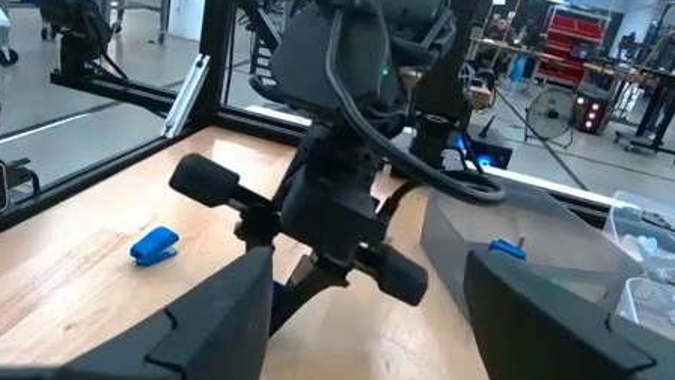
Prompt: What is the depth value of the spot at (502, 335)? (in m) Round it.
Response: about 0.09 m

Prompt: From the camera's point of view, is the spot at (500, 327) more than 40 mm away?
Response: yes

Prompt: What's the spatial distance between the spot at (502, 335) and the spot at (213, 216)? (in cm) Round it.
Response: about 45 cm

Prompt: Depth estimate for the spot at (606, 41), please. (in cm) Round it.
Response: about 436 cm

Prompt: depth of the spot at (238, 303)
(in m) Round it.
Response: about 0.08 m

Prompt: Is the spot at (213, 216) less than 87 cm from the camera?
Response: yes

